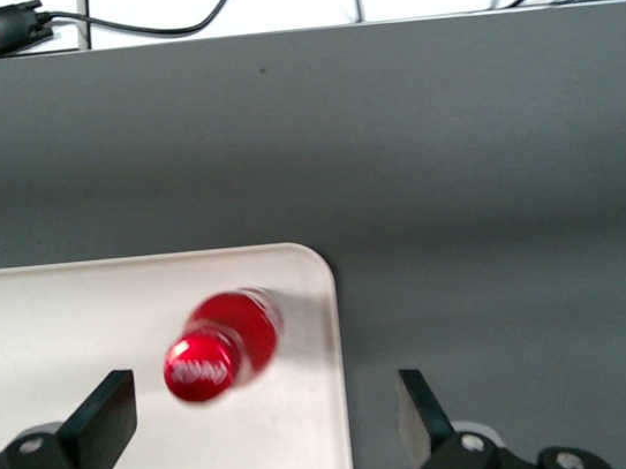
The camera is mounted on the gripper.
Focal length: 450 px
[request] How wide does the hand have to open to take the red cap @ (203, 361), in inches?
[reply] 1.3 in
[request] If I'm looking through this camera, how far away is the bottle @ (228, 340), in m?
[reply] 0.198 m
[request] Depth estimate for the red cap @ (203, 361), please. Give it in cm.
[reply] 19.0 cm
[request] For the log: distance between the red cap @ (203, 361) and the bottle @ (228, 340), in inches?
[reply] 0.6 in
